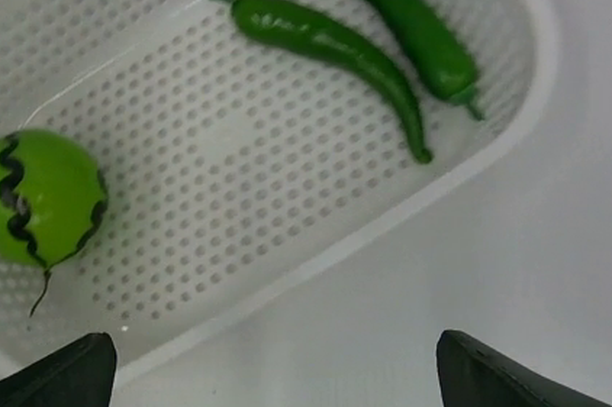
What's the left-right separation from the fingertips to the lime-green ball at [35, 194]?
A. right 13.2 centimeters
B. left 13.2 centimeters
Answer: B
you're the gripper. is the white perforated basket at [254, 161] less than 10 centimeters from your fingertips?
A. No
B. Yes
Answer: A
